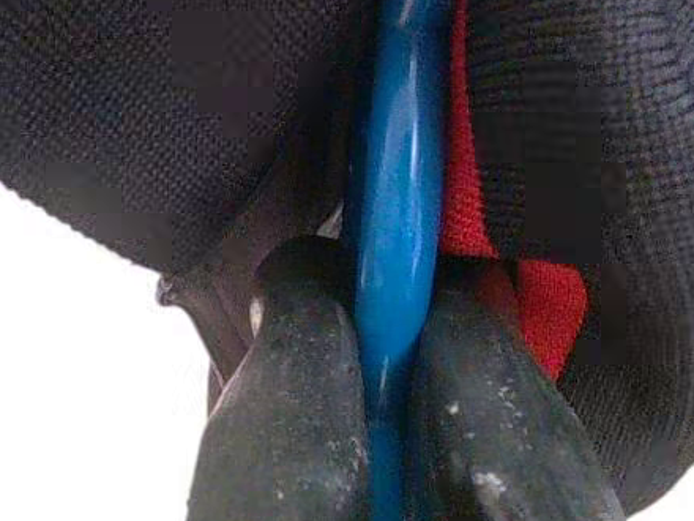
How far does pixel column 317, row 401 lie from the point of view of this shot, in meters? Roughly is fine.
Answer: Looks like 0.06 meters.
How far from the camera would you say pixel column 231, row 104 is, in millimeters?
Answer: Maybe 71 millimeters.
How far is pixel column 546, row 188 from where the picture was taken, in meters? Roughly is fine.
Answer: The camera is 0.07 meters from pixel column 546, row 188.
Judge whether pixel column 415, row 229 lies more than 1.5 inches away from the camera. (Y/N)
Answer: Y
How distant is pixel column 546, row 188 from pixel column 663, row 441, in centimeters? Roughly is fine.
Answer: 5 centimeters or so.
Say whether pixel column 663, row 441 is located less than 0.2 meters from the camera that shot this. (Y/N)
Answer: Y
